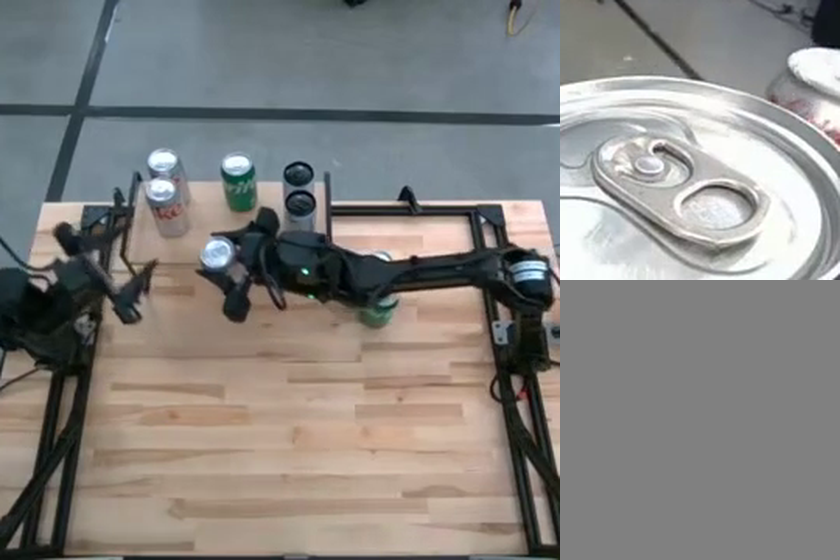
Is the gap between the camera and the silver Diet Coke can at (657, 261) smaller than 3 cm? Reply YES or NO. NO.
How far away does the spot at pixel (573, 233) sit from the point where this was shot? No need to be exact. 7 cm from the camera.
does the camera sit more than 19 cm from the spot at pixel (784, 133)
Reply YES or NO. NO.
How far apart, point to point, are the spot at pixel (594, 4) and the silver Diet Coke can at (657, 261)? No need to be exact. Approximately 361 cm.
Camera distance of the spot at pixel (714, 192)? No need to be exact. Roughly 8 cm.
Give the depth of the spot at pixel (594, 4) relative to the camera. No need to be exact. The spot at pixel (594, 4) sits about 351 cm away.
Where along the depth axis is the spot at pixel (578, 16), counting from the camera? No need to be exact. The spot at pixel (578, 16) sits about 328 cm away.
